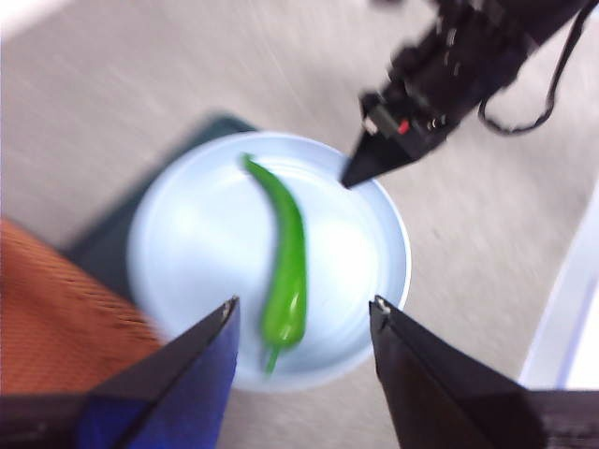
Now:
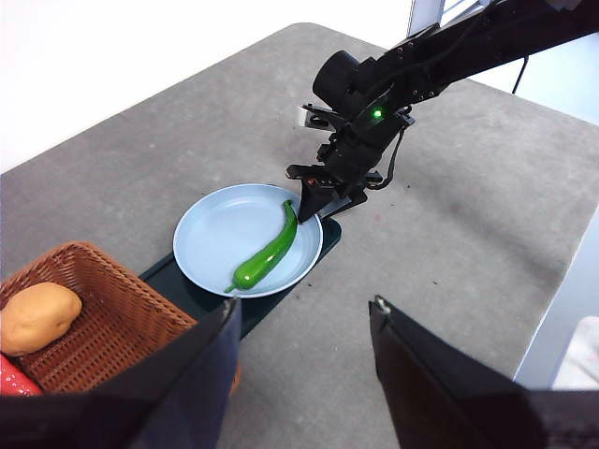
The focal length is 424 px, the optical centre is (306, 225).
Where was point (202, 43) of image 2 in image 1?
out of view
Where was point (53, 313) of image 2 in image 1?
out of view
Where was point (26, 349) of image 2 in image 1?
out of view
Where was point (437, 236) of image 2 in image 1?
[435, 170]
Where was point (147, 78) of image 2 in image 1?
out of view
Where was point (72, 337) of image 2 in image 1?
out of view
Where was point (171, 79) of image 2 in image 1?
out of view
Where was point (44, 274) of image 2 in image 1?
out of view
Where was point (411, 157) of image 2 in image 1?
hidden
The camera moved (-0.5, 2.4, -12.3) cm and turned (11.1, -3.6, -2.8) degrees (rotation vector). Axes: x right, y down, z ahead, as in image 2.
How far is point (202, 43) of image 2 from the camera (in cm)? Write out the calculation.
In image 1: out of view, so can't triangulate
Depth by eye ≈ 89.6 cm
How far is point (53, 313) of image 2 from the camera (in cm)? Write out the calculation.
In image 1: out of view, so can't triangulate
Depth by eye ≈ 46.0 cm
